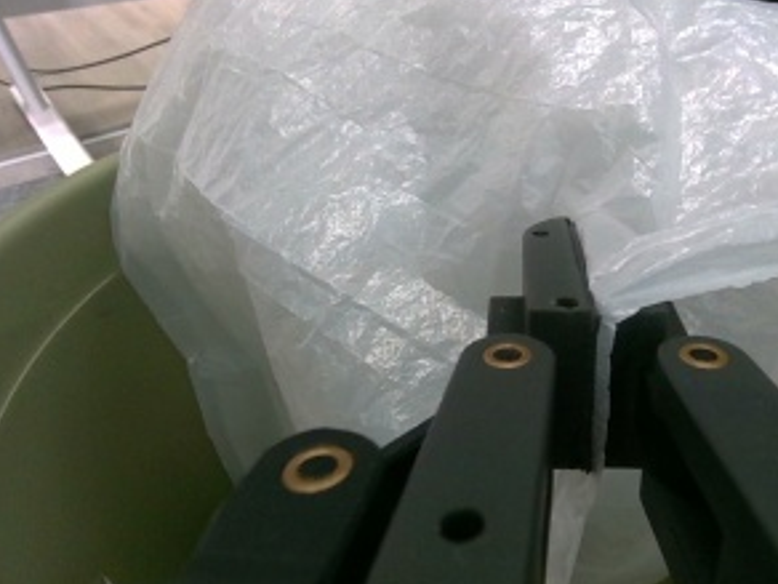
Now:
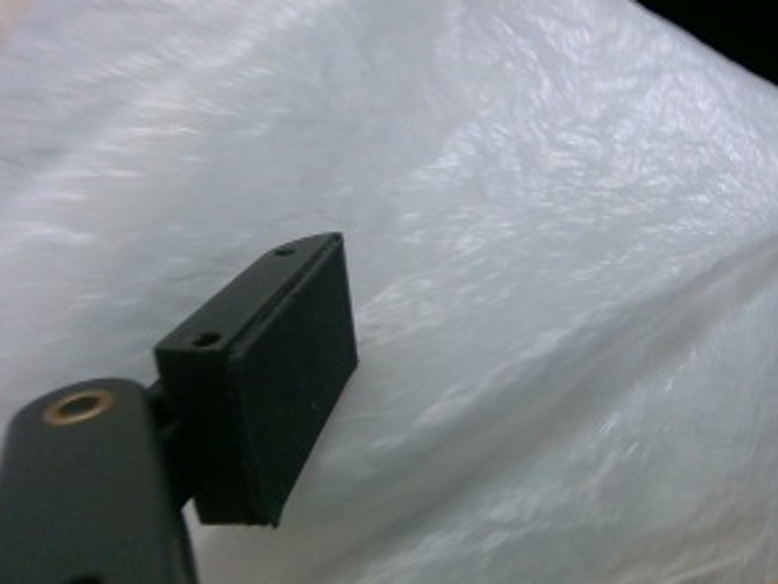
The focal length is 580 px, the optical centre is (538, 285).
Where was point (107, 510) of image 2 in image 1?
on the gripper
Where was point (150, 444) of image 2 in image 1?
on the gripper
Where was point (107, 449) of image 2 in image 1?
on the gripper
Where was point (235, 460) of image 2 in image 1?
on the gripper
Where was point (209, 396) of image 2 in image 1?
on the gripper
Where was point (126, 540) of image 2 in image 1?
on the gripper
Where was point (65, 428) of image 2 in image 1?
on the gripper
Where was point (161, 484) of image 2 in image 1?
on the gripper
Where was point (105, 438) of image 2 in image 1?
on the gripper
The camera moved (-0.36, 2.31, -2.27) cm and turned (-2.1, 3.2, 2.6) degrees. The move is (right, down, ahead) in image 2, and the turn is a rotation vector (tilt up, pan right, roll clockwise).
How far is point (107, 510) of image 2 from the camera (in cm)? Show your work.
In image 1: it moves with the camera, so can't triangulate
Depth ≈ 5.3 cm
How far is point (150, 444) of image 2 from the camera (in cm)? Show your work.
In image 1: it moves with the camera, so can't triangulate
Depth ≈ 6.1 cm
